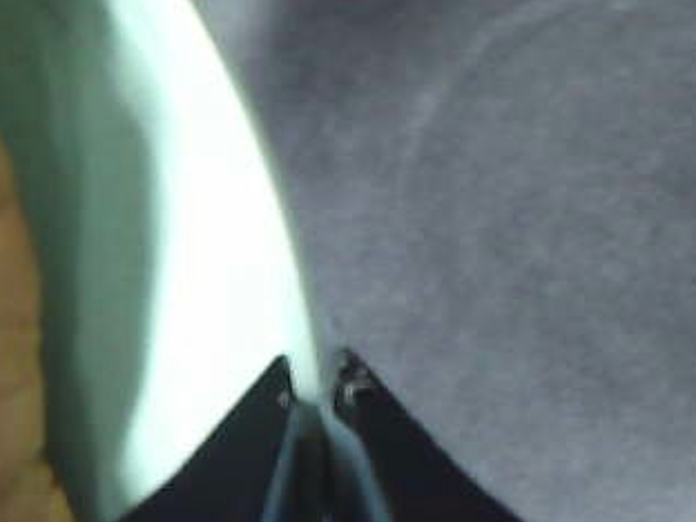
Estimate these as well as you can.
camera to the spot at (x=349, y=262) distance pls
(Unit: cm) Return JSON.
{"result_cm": 30.7}
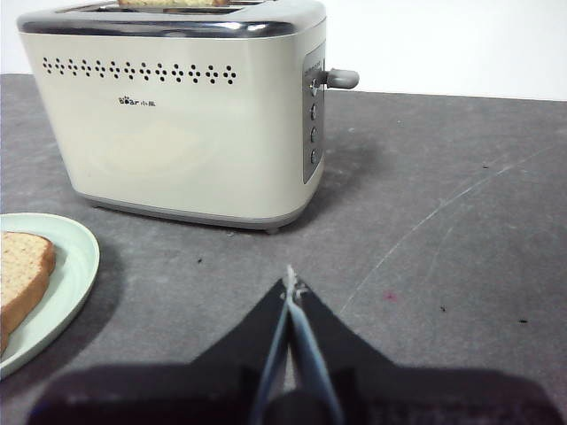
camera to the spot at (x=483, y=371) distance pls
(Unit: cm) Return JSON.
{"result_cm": 5.9}
